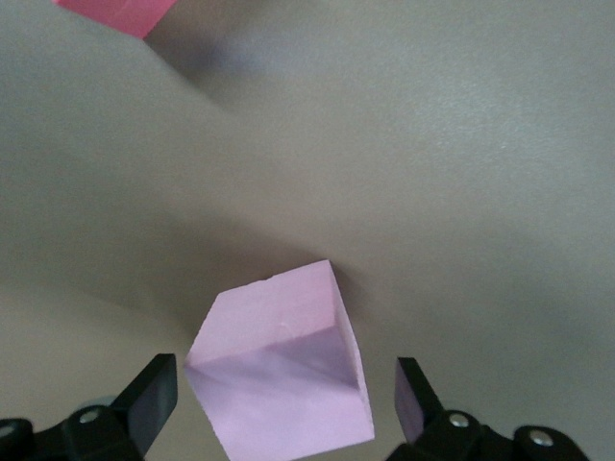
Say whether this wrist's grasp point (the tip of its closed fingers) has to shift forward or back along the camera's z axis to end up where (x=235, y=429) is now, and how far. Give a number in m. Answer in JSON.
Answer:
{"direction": "back", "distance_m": 0.024}

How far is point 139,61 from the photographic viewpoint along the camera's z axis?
0.157 meters

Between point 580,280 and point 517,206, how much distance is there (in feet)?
0.187

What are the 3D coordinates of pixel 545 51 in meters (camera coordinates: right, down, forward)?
(0.099, -0.078, 0.156)

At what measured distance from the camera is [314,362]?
13.0cm

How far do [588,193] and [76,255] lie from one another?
25.3cm

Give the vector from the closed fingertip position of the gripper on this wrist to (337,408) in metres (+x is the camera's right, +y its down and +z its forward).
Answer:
(0.020, 0.002, -0.028)

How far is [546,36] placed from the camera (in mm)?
154

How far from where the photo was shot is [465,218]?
0.180m

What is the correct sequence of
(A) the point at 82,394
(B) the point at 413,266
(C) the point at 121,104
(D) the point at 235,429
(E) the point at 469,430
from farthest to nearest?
(A) the point at 82,394 → (B) the point at 413,266 → (C) the point at 121,104 → (D) the point at 235,429 → (E) the point at 469,430

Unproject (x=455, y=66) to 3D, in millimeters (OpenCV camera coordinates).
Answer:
(62, -72, 158)

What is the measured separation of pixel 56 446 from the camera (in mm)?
99

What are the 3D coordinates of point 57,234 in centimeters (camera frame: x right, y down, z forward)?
(-12.5, 0.0, 18.2)

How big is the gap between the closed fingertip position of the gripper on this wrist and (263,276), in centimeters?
5.0

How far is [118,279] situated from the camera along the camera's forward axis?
19.0cm

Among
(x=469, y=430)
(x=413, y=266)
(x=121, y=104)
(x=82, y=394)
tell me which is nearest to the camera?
(x=469, y=430)

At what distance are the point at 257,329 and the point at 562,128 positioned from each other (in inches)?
6.30

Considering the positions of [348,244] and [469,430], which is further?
[348,244]

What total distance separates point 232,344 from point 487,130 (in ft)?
0.467

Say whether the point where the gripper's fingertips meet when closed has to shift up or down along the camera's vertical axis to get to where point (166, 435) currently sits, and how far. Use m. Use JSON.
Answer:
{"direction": "down", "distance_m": 0.060}

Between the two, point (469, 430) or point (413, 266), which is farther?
point (413, 266)

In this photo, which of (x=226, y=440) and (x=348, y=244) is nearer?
(x=226, y=440)

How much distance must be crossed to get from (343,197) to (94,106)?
0.118 m

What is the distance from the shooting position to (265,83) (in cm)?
16.0

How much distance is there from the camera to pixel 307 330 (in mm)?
129

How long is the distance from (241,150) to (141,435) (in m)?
0.117

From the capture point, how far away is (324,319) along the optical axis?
132mm
